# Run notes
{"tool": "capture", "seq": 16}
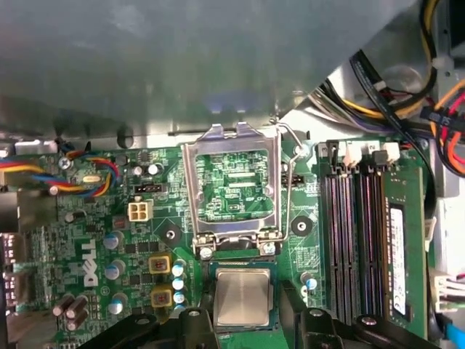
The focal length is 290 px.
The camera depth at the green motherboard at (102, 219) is 16.2 cm.
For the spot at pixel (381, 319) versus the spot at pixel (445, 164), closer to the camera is the spot at pixel (381, 319).
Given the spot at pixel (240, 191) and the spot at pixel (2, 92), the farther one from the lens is the spot at pixel (240, 191).
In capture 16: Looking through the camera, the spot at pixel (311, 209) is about 16.8 cm away.
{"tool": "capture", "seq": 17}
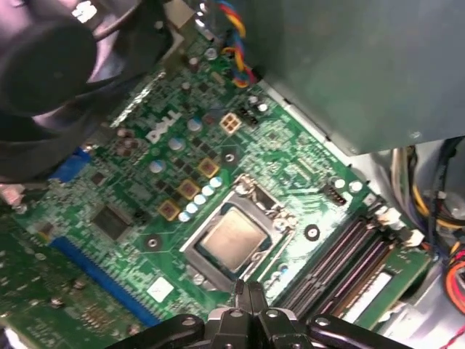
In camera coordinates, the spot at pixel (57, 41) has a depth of 8.6 cm.
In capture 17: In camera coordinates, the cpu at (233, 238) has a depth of 18.8 cm.
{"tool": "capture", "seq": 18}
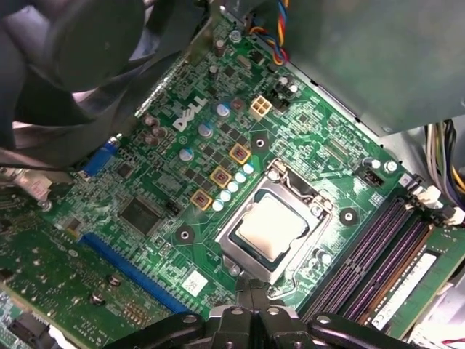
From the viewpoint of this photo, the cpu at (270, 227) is 18.0 cm away.
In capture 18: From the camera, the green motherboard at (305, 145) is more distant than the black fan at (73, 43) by 11.3 cm.
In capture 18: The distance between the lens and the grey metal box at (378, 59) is 14.0 cm.
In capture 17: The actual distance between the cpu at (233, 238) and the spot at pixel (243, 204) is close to 2.4 cm.
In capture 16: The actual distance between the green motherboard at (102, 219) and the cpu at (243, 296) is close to 9.0 cm.
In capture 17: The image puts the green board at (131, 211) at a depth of 19.0 cm.
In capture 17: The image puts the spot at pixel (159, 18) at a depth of 12.1 cm.
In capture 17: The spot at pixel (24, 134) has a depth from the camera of 11.6 cm.
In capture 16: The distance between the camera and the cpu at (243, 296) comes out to 15.9 cm.
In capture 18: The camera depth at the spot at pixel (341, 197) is 18.9 cm.
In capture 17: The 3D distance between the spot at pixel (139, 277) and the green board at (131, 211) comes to 4.4 cm.
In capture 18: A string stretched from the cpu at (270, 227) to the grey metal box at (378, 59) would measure 10.9 cm.
